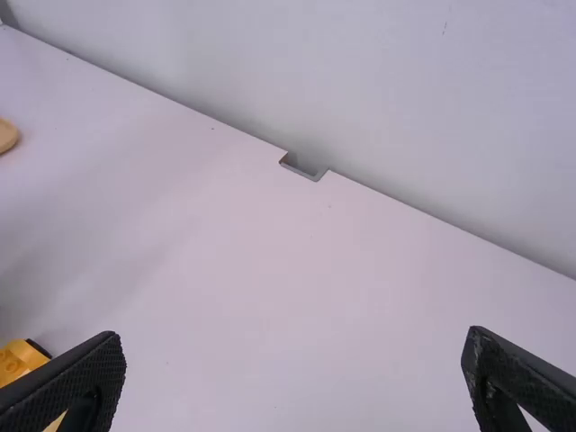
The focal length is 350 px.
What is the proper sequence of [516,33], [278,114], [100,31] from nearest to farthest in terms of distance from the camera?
[516,33], [278,114], [100,31]

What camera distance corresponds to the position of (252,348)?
0.329 m

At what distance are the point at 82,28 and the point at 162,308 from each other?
586mm

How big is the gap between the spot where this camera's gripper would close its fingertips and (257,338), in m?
0.255

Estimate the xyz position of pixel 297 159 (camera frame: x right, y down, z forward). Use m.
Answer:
(0.013, -0.092, 0.542)

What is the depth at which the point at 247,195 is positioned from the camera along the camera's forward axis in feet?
1.489

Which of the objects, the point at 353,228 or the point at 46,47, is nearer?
the point at 353,228

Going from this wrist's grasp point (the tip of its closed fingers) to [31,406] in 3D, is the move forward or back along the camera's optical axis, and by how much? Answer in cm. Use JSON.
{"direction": "back", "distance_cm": 3.2}

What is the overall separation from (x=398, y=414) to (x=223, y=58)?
0.480m

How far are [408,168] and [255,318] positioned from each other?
10.25 inches

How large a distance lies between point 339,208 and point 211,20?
0.996ft

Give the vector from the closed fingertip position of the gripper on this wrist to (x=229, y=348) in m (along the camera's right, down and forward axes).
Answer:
(-0.057, 0.085, 0.234)

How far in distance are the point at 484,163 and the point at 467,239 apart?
0.094m

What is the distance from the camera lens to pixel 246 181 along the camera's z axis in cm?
47.1

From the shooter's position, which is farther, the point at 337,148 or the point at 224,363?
the point at 337,148

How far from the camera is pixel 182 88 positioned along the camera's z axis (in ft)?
1.945

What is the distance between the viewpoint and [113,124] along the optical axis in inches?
21.24

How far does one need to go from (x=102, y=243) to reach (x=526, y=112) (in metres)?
0.459

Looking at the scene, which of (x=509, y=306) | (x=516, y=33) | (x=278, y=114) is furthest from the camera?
(x=278, y=114)

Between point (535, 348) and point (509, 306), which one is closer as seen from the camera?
point (535, 348)

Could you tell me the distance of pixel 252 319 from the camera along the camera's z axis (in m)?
0.348

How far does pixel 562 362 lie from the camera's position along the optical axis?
33.1 centimetres

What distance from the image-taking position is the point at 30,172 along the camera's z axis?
0.467 meters

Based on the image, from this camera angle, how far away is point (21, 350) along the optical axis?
0.954 feet

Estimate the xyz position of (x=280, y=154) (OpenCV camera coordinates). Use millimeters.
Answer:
(-13, -94, 508)

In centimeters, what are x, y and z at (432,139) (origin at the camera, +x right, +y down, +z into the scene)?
(16.2, -9.2, 39.8)

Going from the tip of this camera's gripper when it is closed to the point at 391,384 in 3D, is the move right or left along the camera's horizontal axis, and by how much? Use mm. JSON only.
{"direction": "right", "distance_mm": 91}
